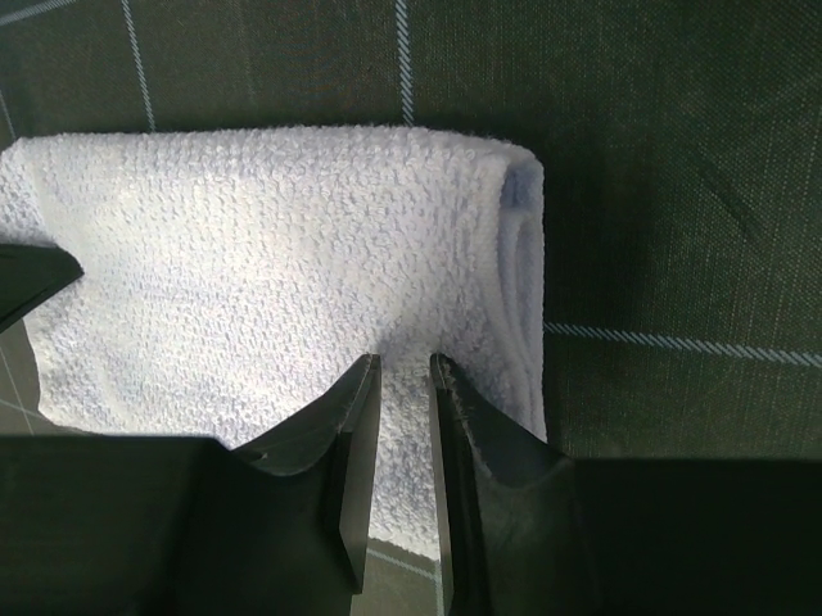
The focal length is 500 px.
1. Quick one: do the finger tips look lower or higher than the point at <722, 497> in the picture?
higher
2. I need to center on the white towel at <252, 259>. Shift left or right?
left
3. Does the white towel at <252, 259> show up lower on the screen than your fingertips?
no
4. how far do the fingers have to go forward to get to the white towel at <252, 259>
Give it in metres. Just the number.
0.033
